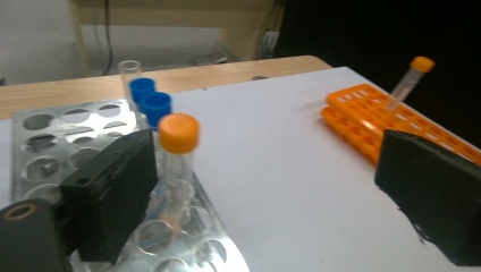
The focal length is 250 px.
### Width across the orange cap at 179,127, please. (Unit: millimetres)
That'd be about 19 mm.

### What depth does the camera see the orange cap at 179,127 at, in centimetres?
The camera is 12.3 cm from the orange cap at 179,127.

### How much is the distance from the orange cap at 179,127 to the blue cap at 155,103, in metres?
Roughly 0.031 m.

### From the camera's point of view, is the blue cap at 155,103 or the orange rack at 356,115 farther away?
The orange rack is the farther one.

